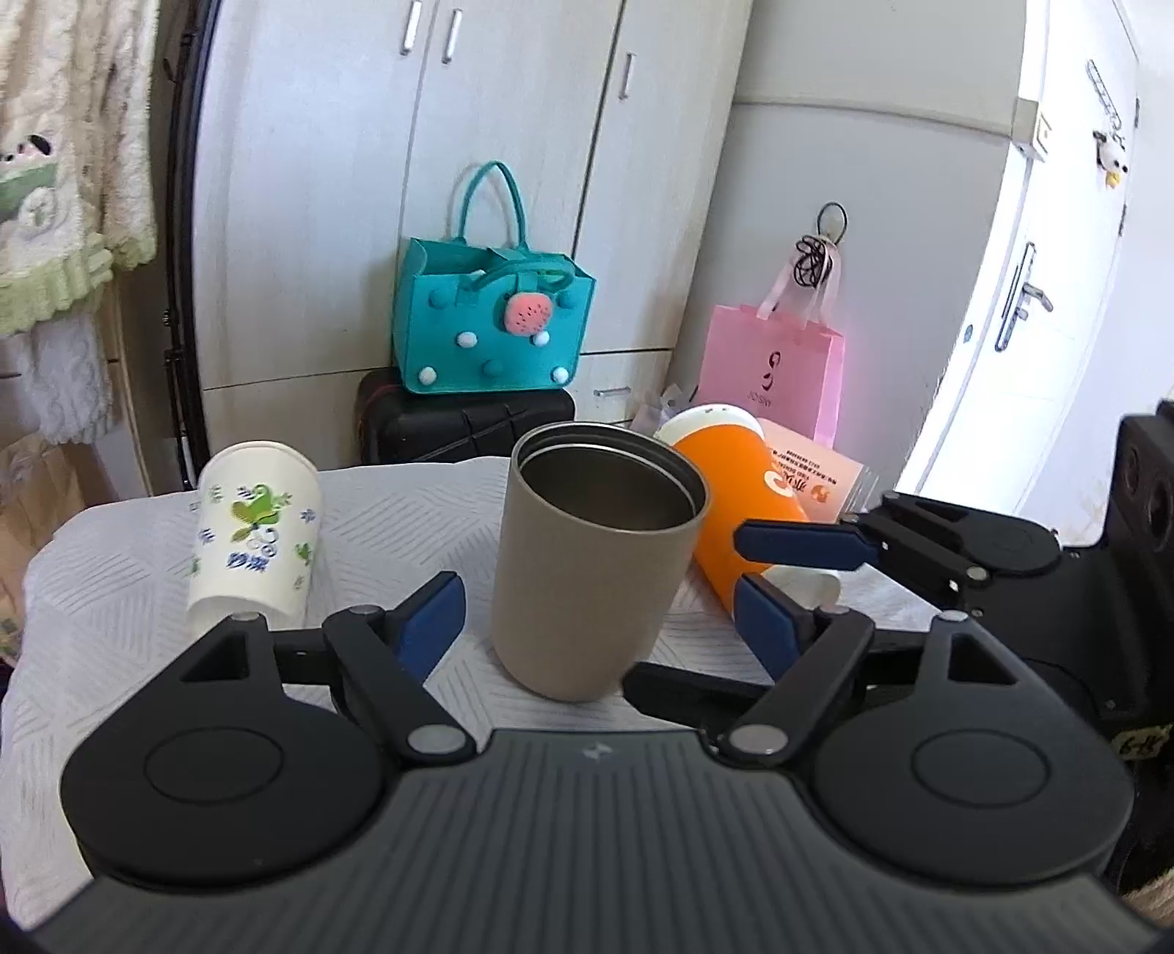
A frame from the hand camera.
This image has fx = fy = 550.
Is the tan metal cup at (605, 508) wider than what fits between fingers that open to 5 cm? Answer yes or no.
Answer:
Yes
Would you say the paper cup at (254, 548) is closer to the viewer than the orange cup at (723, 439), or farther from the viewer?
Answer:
closer
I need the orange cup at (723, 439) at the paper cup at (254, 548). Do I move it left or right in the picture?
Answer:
left
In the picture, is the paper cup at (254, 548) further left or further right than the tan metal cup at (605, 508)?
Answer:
left
